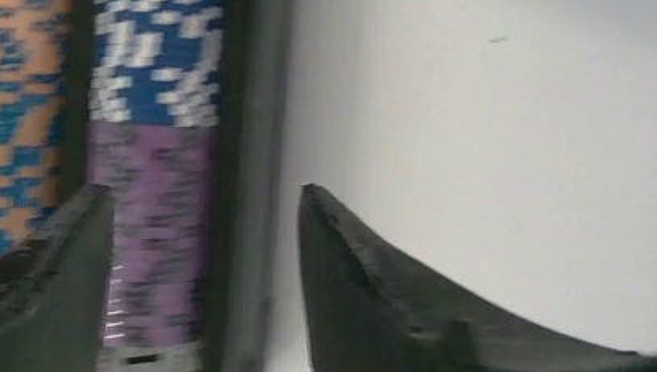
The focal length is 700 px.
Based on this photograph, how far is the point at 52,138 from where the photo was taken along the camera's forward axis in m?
0.216

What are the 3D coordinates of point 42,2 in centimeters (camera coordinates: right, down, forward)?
(-9.2, -5.9, 21.0)

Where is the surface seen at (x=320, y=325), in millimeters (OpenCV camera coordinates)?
(-2, 24, 124)

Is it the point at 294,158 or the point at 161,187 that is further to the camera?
the point at 294,158

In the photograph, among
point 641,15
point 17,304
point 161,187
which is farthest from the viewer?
point 641,15

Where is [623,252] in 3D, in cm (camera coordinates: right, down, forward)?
(9.7, 2.1, 25.7)

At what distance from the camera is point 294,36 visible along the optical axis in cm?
26.2

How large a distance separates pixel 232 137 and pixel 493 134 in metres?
0.098

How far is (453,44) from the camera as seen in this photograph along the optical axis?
0.842 feet

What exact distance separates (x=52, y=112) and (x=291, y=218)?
0.097 meters

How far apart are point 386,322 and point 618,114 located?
0.648 ft

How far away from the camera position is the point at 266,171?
223mm

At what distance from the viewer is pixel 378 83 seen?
260 mm

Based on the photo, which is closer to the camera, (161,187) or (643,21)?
(161,187)

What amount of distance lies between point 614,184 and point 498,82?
0.166ft

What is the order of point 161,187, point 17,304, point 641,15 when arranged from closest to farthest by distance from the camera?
point 17,304 < point 161,187 < point 641,15

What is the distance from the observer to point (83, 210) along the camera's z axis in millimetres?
120

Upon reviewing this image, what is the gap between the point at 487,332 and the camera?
8.0 cm

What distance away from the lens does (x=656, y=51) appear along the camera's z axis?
0.251m

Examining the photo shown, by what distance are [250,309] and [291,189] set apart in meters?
0.056

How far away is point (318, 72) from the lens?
10.32 inches

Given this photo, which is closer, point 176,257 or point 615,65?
point 176,257

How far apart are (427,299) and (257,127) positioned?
0.439ft
